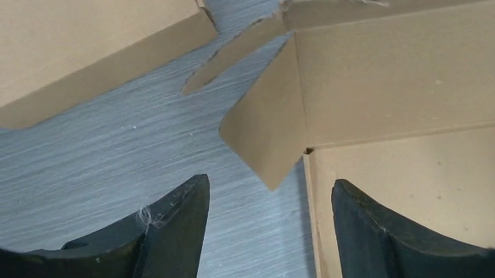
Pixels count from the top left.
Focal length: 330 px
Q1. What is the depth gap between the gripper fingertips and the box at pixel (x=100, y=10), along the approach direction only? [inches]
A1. 8.4 in from the fingertips.

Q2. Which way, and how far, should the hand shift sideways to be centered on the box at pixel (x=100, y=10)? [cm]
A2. Just about 16.3 cm to the left.

